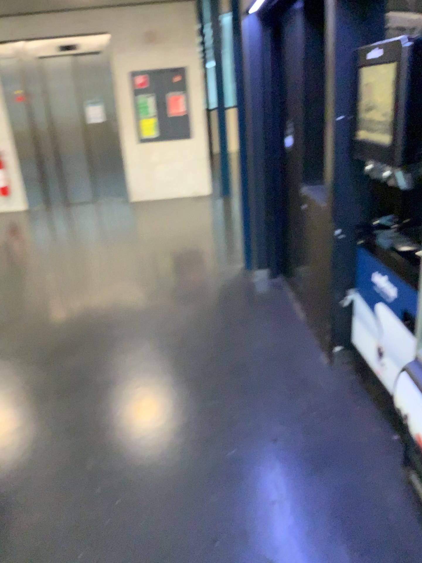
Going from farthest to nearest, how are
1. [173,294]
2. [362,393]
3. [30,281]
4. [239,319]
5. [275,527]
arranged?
[30,281]
[173,294]
[239,319]
[362,393]
[275,527]

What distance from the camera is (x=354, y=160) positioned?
2.14 meters

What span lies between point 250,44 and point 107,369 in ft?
7.52

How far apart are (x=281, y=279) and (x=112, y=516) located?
237cm

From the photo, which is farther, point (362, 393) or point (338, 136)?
point (362, 393)

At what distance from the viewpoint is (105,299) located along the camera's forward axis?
3.69m

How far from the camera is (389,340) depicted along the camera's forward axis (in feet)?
6.13

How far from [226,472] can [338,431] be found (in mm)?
541

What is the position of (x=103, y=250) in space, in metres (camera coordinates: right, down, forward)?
(-1.12, -0.26, 4.96)

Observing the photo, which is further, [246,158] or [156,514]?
[246,158]

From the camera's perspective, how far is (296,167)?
2764mm

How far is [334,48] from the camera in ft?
6.60

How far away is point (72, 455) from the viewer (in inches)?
80.2

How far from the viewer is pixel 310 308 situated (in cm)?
262

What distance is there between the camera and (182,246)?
16.1 ft

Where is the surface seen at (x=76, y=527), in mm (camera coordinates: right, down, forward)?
(-473, 896, 1678)

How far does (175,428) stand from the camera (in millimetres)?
2156

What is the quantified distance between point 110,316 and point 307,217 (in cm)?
159

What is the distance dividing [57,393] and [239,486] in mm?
1166

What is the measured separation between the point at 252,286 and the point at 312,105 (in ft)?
5.10

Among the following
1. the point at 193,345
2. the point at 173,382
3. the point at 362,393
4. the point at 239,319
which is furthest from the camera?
the point at 239,319

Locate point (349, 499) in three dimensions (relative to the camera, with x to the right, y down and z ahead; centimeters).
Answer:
(50, 81, 171)

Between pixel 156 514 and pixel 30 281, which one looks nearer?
pixel 156 514
